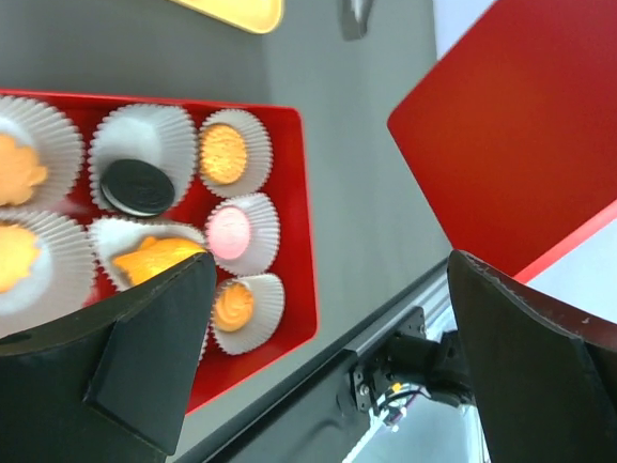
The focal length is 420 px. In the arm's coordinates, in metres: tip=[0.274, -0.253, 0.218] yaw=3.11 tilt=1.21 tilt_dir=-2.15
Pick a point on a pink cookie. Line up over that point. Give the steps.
Pink cookie: pixel (230, 225)
Where the gripper would land: (100, 248)
Offset right in the picture ~ 0.110 m
Offset up in the picture ~ 0.015 m
Picture right, in the arm's axes = (cos(yaw), sin(yaw)) = (cos(3.11), sin(3.11)) = (-1.000, 0.032)
Picture up, in the arm's axes = (-sin(yaw), cos(yaw)) = (-0.032, -1.000)
Move = offset right * picture right + offset up * picture up = 0.110 * (-1.000, 0.032) + 0.015 * (-0.032, -1.000) = (-0.110, -0.011) m
Goal = tip + move = (0.274, -0.253) + (-0.110, -0.011) = (0.164, -0.264) m
Distance to move = sqrt((-0.110)**2 + (-0.011)**2) = 0.111 m
Already lined up (within 0.02 m)? 0.111 >= 0.02, so no
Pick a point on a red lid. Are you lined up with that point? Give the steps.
Red lid: pixel (529, 137)
Where the gripper would land: (100, 248)
Offset right in the picture ~ 0.115 m
Offset up in the picture ~ 0.059 m
Picture right, in the arm's axes = (cos(yaw), sin(yaw)) = (cos(3.11), sin(3.11)) = (-1.000, 0.032)
Picture up, in the arm's axes = (-sin(yaw), cos(yaw)) = (-0.032, -1.000)
Move = offset right * picture right + offset up * picture up = 0.115 * (-1.000, 0.032) + 0.059 * (-0.032, -1.000) = (-0.117, -0.055) m
Goal = tip + move = (0.274, -0.253) + (-0.117, -0.055) = (0.157, -0.308) m
Distance to move = sqrt((-0.117)**2 + (-0.055)**2) = 0.129 m
Lined up (within 0.02 m)? 0.129 >= 0.02, so no
